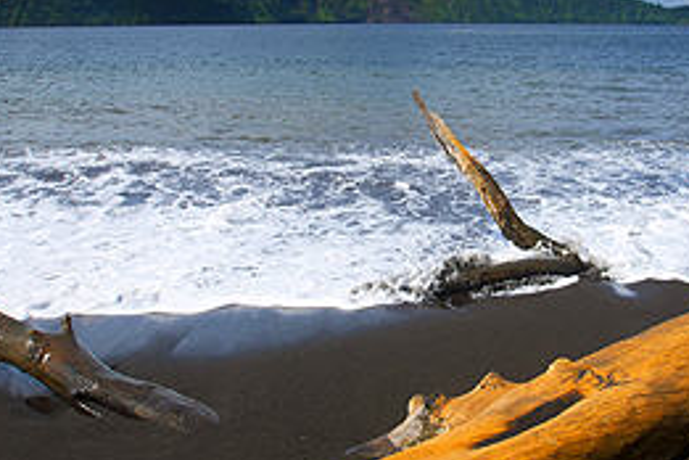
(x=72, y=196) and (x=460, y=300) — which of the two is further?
(x=72, y=196)

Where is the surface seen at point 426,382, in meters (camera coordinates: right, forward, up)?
(0.47, 4.16, -0.84)

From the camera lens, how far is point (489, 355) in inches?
176

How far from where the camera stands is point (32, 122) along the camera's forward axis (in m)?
16.6

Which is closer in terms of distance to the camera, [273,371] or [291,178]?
[273,371]

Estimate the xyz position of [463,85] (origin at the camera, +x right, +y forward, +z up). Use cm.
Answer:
(434, 2622, 521)

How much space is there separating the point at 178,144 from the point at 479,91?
13.4m

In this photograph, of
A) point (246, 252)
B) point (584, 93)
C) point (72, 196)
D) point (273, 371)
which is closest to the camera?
point (273, 371)

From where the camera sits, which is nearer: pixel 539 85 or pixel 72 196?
pixel 72 196

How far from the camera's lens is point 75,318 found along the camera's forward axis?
17.6 feet

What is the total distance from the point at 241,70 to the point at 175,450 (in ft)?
107

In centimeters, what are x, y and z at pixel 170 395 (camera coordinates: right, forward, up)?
(-84, 389, -81)

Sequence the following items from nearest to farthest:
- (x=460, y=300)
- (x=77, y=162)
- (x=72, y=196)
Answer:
1. (x=460, y=300)
2. (x=72, y=196)
3. (x=77, y=162)

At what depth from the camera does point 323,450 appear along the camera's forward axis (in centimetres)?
348

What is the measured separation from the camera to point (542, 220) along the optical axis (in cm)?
776

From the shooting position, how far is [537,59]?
4485 cm

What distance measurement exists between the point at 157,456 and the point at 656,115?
1669cm

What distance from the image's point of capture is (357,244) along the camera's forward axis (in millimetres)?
6947

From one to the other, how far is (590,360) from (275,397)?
5.97ft

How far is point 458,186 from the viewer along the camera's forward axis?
31.3 ft

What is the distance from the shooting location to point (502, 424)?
2336mm

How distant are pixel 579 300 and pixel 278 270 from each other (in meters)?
2.42

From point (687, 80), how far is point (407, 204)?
25.6 m
